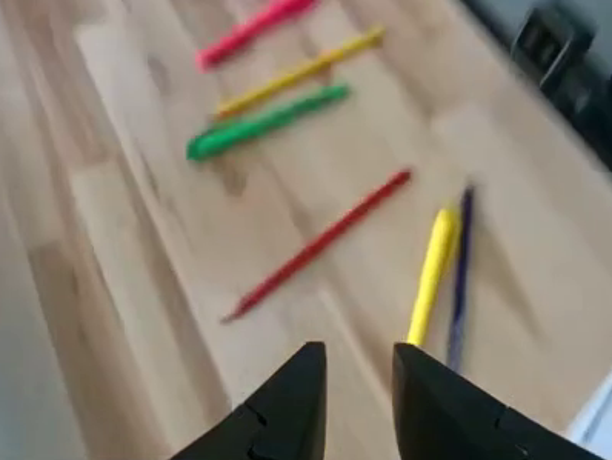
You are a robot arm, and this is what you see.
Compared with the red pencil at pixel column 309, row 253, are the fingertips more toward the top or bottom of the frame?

bottom

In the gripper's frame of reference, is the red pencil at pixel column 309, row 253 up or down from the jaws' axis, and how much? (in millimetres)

down: 45 millimetres

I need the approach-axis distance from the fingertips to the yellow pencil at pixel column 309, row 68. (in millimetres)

352 millimetres

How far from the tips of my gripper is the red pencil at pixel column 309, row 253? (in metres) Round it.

0.24 metres

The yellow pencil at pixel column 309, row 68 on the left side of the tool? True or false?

true

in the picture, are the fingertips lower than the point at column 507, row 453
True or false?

false

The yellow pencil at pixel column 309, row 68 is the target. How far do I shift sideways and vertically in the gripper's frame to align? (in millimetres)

left: 21 millimetres / up: 81 millimetres

